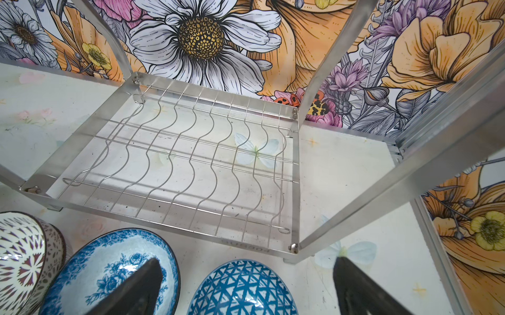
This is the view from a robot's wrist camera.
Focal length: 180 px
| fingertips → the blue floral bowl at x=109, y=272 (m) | 0.211 |
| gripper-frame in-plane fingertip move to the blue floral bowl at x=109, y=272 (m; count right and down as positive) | [-0.163, 0.112] |
